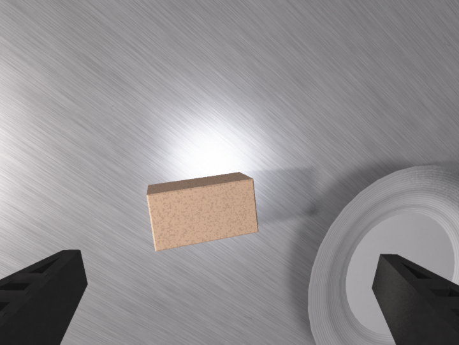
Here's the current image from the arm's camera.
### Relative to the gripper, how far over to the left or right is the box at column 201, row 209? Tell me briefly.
Roughly 1.7 cm left.

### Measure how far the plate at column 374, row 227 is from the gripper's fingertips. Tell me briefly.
About 19.9 cm from the plate.

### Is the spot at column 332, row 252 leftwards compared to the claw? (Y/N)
N

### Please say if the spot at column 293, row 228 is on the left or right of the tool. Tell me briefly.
From what I can see, right.

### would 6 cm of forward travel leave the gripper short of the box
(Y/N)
Y

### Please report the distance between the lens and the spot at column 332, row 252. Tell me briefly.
That's 22.2 cm.

